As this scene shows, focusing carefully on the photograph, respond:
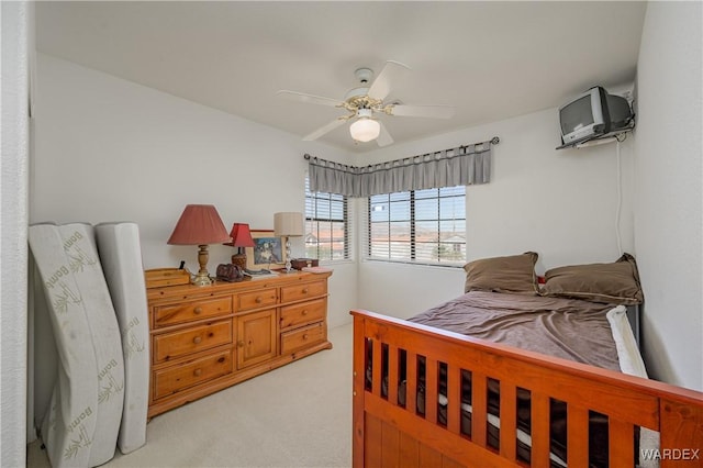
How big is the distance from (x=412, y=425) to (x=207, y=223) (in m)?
2.01

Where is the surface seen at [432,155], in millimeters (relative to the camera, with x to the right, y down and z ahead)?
(986, -959, 3672)

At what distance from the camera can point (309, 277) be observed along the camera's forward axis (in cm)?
315

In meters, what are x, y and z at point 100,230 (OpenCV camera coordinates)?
(-1.60, -0.02, 1.91)

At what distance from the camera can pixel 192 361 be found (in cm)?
230

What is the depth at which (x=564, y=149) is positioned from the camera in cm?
285

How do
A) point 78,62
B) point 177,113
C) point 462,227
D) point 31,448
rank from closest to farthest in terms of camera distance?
point 31,448, point 78,62, point 177,113, point 462,227

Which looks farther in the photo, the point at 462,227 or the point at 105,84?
the point at 462,227

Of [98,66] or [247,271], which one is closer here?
[98,66]

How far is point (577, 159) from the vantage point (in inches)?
110

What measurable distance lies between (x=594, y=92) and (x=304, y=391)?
3.30m

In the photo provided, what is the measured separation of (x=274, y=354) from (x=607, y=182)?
3.38 m

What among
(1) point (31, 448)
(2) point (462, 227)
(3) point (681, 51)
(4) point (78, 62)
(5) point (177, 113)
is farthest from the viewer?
(2) point (462, 227)

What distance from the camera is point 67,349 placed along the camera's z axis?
1.64m

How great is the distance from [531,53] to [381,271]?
2.92 meters

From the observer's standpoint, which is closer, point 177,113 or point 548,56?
point 548,56

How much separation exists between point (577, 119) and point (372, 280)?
2.90m

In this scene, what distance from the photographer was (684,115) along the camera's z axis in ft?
3.40

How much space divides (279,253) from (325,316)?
88cm

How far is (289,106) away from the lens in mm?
2857

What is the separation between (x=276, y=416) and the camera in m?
2.11

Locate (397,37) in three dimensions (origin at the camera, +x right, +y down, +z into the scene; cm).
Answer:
(28, -122, 187)

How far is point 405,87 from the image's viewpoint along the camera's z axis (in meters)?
2.46
